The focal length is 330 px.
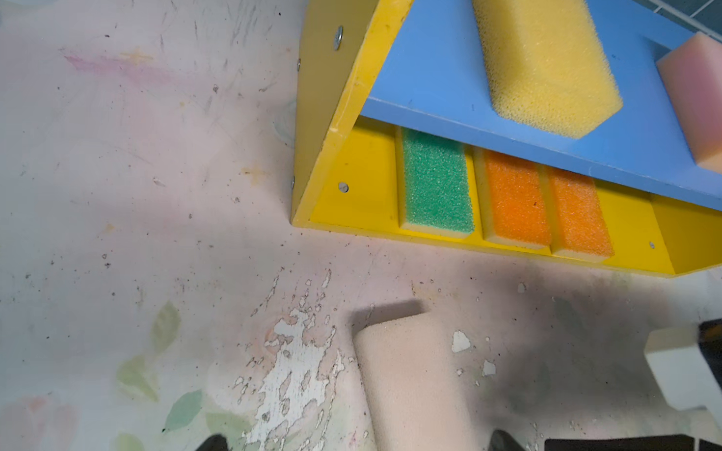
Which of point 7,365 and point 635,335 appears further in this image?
point 635,335

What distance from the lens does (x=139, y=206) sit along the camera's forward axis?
24.7cm

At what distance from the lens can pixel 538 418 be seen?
297 millimetres

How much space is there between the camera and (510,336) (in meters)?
0.321

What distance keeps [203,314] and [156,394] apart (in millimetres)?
54

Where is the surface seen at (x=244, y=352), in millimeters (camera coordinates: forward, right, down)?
(232, -85, 87)

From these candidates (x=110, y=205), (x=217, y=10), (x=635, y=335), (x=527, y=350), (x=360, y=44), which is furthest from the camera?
(x=635, y=335)

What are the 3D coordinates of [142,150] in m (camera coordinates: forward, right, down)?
(0.264, -0.174, -0.054)

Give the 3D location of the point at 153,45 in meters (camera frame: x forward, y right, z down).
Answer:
(0.306, -0.185, -0.148)

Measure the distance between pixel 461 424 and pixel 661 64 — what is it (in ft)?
1.100

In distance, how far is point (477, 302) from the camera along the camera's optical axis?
1.057 ft

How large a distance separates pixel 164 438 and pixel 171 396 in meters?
0.023

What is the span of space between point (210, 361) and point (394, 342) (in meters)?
0.143

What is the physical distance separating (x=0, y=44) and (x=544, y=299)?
1.719 feet

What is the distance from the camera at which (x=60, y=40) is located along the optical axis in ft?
0.911

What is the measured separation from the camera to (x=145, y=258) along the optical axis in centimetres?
23.4

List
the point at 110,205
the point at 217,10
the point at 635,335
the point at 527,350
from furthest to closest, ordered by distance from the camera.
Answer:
the point at 635,335 → the point at 217,10 → the point at 527,350 → the point at 110,205

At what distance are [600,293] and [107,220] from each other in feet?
1.632

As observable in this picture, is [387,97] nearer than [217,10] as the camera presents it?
Yes

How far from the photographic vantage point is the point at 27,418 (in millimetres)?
178

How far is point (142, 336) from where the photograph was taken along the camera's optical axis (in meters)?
0.214

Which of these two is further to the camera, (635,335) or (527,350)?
(635,335)

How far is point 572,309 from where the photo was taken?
0.364 meters
